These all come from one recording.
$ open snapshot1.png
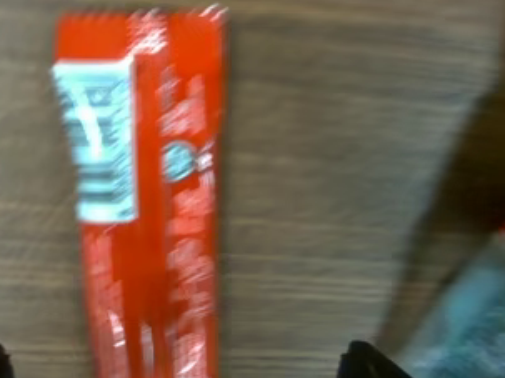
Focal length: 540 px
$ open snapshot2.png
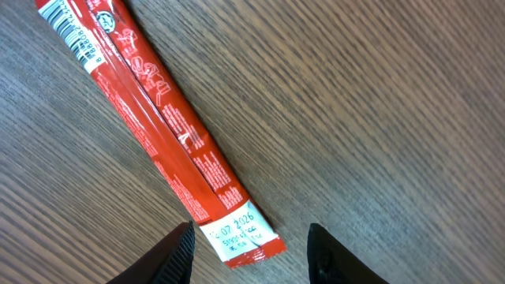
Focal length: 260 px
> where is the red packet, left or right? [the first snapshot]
left
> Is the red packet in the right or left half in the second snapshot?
left
